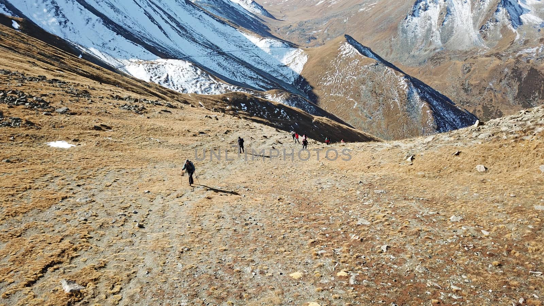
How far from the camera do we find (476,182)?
47.8ft

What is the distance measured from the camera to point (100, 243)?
36.0 feet

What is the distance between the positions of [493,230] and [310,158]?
60.2 ft

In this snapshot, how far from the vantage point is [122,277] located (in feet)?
29.3

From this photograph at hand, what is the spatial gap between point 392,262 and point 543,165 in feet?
34.7

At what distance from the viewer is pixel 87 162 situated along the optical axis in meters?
20.3

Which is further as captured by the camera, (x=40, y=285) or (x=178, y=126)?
(x=178, y=126)

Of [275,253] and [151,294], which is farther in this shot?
[275,253]

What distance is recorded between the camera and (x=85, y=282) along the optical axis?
28.0 ft

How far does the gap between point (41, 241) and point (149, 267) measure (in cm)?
483

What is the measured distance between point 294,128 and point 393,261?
7068 cm

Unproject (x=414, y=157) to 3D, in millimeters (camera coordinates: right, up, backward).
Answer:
(10679, -370, -19844)

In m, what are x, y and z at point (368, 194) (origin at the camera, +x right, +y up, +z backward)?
(5.80, -2.49, -15.96)

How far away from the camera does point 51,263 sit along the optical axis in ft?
30.5

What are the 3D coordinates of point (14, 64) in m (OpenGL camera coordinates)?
(-37.24, 12.77, -38.28)

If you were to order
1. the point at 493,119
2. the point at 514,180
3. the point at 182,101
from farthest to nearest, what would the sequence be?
the point at 182,101
the point at 493,119
the point at 514,180

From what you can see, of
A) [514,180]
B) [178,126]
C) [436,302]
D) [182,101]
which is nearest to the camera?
[436,302]

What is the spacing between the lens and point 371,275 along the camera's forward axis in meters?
8.86

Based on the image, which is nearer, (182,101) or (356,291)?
(356,291)

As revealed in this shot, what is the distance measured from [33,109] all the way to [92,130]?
6.72 metres

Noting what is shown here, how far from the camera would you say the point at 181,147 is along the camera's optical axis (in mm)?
28953

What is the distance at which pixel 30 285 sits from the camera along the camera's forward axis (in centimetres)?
824

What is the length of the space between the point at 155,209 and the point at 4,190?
7716 mm
